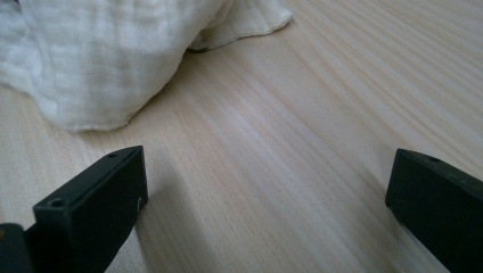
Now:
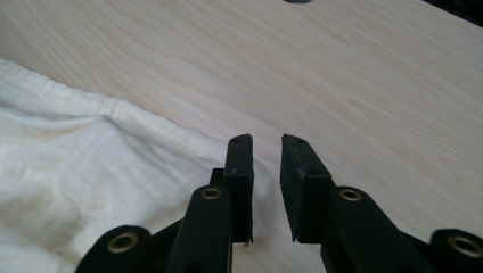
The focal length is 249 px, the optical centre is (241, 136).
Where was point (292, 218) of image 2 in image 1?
on the gripper
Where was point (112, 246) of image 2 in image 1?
on the gripper
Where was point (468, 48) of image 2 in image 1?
out of view
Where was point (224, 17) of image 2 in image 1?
out of view
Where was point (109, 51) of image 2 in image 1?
out of view
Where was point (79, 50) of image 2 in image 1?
out of view
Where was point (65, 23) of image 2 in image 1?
out of view
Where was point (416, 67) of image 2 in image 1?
out of view
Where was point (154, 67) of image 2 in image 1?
out of view
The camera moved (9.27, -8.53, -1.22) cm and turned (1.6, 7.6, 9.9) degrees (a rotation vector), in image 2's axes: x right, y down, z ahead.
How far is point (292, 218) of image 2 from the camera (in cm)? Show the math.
Same point in image 1: it moves with the camera, so can't triangulate
Depth ≈ 8.3 cm
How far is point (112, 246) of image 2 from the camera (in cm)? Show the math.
Same point in image 1: it moves with the camera, so can't triangulate
Depth ≈ 5.0 cm
